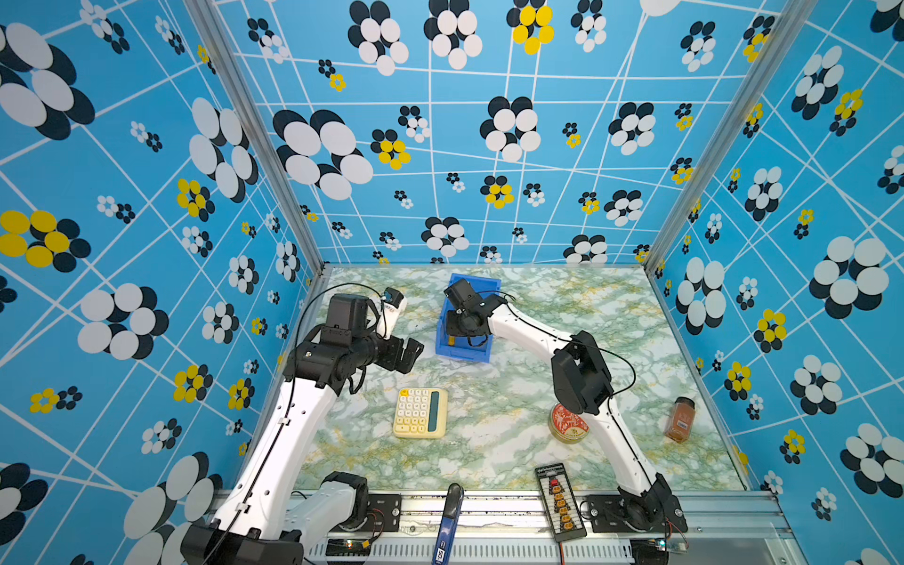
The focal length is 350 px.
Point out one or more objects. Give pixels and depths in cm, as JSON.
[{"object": "yellow calculator", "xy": [423, 413], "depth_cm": 87.3}, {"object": "blue black utility knife", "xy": [456, 492], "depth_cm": 73.2}]
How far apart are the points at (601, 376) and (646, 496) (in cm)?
23.9
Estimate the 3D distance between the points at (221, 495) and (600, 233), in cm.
126.3
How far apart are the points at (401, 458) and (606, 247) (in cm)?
93.2
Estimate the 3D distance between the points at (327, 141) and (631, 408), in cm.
106.6
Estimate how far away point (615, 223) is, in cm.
112.8
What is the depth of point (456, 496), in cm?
72.5
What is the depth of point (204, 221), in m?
0.74
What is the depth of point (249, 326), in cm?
89.9
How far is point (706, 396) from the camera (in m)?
0.97
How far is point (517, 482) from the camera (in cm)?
79.5
